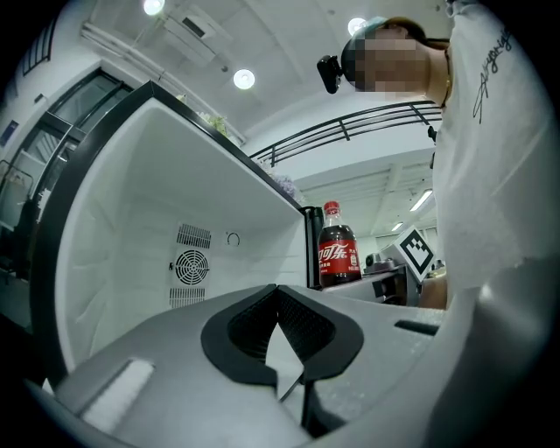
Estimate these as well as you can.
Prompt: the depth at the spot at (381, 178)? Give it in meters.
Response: The picture puts the spot at (381, 178) at a depth of 2.14 m.

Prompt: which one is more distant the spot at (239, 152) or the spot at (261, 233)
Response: For the spot at (239, 152) versus the spot at (261, 233), the deeper object is the spot at (261, 233).

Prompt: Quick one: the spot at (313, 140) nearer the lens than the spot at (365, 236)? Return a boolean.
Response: true

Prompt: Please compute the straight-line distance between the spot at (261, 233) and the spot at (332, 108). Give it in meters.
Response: The Euclidean distance from the spot at (261, 233) to the spot at (332, 108) measures 3.33 m.

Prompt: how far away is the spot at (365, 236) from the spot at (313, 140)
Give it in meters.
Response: The distance of the spot at (313, 140) from the spot at (365, 236) is about 5.00 m.

